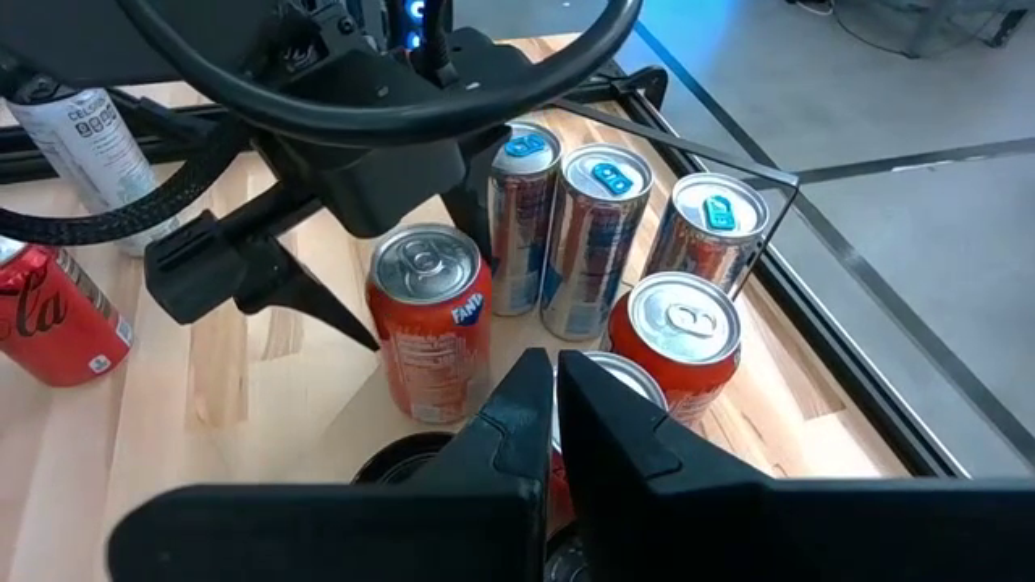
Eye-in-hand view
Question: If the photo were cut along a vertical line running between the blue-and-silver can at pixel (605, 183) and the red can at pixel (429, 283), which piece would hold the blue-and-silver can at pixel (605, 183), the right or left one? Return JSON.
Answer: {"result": "right"}

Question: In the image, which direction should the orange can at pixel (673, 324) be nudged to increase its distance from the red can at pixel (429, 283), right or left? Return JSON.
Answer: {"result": "right"}

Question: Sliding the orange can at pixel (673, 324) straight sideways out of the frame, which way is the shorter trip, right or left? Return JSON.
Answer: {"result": "right"}

